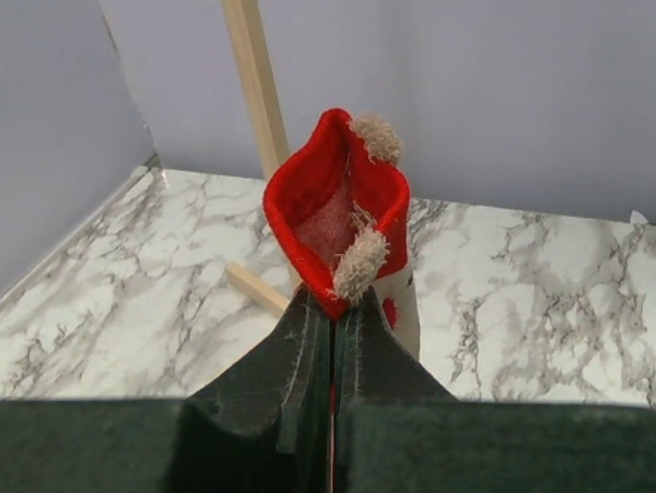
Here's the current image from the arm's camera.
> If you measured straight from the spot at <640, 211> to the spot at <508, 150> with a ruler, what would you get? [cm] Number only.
17.1
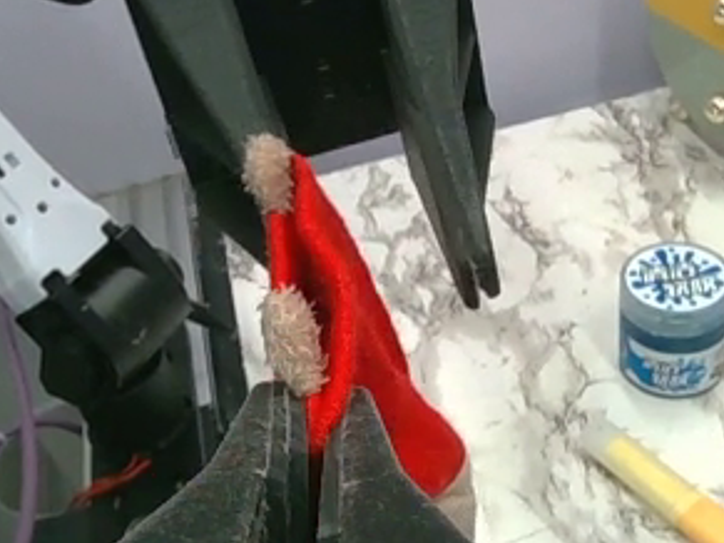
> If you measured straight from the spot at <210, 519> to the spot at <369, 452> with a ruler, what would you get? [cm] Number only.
2.5
